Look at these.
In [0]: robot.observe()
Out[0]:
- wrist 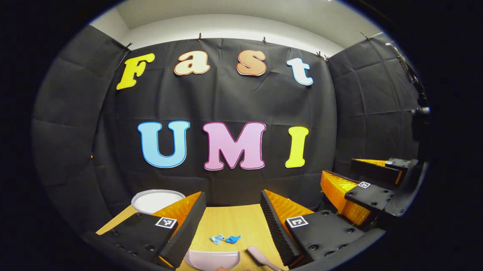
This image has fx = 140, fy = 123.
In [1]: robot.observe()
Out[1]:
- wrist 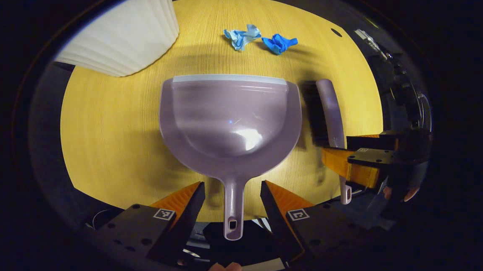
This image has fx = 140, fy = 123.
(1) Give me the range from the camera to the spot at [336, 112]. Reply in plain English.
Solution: Somewhere near 18 cm.
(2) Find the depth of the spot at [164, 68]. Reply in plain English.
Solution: Roughly 18 cm.
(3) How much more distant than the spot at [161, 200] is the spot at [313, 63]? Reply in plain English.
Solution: Just about 14 cm.
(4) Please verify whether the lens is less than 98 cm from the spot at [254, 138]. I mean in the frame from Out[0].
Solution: yep
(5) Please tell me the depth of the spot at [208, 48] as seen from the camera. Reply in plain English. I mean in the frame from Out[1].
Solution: About 19 cm.
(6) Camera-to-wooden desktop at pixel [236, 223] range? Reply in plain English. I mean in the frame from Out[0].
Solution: 50 cm from the camera.
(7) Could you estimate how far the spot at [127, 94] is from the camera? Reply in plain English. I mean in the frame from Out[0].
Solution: 50 cm from the camera.
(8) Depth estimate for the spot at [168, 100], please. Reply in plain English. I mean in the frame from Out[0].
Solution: The camera is 55 cm from the spot at [168, 100].
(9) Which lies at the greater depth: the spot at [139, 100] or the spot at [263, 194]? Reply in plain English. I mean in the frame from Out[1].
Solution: the spot at [139, 100]
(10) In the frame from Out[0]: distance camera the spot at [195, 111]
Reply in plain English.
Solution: 58 cm or so.
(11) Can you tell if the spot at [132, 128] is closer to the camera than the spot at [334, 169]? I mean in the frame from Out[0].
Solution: yep
